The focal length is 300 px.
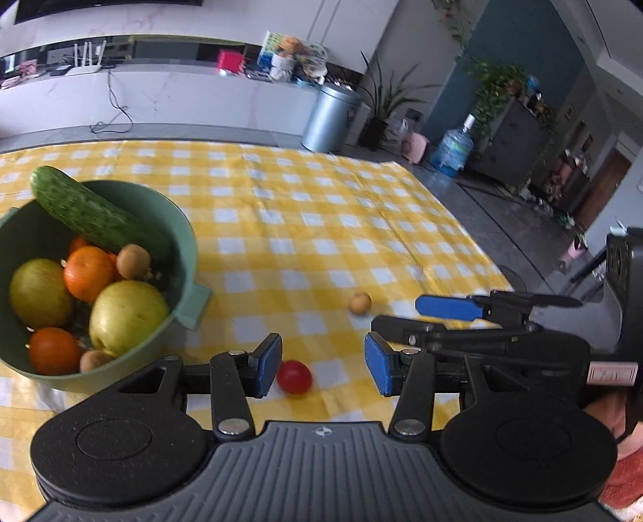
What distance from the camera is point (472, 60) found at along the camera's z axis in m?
1.84

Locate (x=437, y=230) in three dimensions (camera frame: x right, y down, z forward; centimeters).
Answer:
(21.9, -7.2, 54.3)

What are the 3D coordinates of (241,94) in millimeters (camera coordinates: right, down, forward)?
(-448, -959, 1409)

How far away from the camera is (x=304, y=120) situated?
168.2cm

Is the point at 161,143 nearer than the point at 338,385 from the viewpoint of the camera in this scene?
No

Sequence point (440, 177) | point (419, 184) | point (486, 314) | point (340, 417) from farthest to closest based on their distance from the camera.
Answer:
point (440, 177), point (419, 184), point (340, 417), point (486, 314)

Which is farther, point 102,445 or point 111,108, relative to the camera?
point 111,108

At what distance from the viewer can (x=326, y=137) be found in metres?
1.56

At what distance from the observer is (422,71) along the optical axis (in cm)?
189.1

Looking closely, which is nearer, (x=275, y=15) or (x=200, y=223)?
(x=200, y=223)

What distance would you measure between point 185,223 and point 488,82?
2865mm

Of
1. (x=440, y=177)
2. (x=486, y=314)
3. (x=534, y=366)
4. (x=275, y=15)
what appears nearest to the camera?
(x=534, y=366)

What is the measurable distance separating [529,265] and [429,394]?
2.25 meters

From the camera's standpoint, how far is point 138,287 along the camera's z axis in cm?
18.8

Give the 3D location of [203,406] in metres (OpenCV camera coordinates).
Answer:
(-0.092, 0.107, 0.201)

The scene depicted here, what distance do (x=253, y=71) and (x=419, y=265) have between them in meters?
1.65

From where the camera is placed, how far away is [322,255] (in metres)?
0.38

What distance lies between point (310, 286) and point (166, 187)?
24.3 centimetres

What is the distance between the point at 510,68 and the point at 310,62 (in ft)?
6.14

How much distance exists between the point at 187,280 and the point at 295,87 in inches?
66.18

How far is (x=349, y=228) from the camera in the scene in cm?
44.1

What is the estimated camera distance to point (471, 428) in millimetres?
55

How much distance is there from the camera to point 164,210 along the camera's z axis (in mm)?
232
